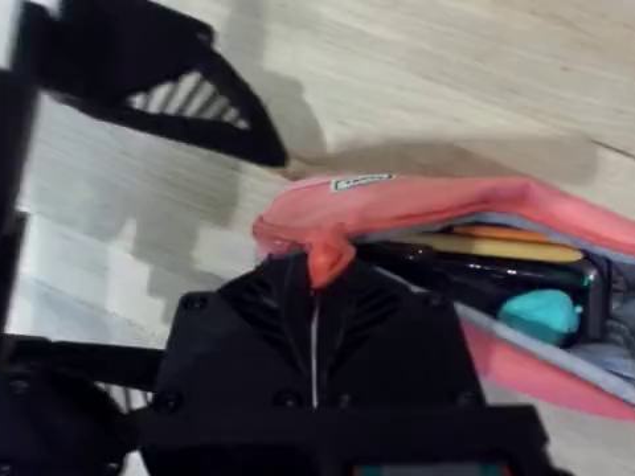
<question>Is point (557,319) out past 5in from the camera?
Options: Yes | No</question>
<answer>Yes</answer>
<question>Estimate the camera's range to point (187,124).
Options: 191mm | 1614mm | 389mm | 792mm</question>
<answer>191mm</answer>
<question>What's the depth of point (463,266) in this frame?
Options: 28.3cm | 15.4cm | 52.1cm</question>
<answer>28.3cm</answer>
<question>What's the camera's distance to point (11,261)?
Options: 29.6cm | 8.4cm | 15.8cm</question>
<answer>15.8cm</answer>
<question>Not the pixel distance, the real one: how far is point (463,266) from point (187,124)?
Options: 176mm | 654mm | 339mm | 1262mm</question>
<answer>176mm</answer>
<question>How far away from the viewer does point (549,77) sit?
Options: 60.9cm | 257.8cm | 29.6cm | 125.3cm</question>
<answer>29.6cm</answer>
